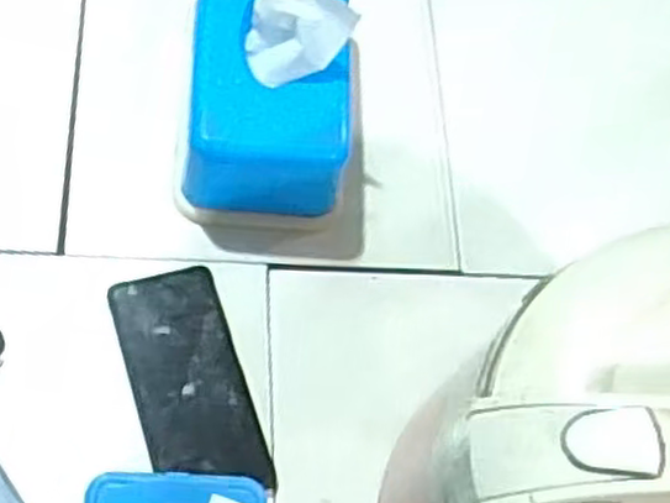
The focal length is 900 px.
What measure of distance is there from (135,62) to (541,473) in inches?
20.20

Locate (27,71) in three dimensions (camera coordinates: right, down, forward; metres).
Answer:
(-0.257, -0.152, 0.724)

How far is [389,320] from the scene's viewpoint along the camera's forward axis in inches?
26.84

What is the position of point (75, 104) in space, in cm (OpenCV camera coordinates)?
(-21.3, -12.1, 71.6)

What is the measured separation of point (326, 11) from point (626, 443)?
374 mm

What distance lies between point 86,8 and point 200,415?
379mm

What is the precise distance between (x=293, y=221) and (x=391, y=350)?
0.398 feet

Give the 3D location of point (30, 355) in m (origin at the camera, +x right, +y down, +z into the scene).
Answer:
(-0.258, 0.088, 0.731)

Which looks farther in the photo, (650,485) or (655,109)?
(655,109)

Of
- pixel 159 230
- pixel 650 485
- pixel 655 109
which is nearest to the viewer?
pixel 650 485

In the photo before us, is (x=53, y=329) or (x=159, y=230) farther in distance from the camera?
(x=53, y=329)

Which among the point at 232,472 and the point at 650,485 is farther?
the point at 232,472

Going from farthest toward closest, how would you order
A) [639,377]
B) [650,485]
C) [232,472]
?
[232,472], [639,377], [650,485]

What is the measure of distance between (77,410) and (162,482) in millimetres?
139

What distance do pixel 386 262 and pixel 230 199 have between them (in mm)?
136

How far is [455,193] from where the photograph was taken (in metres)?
0.749

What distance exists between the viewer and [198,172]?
0.636 meters

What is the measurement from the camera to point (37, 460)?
61.2 centimetres

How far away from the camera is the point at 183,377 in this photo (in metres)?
0.621

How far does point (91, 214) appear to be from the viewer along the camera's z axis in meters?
0.675

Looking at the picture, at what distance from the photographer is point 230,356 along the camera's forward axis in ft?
2.089

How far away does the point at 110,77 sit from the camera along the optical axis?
73.7 centimetres

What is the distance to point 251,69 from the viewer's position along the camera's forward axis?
25.92 inches
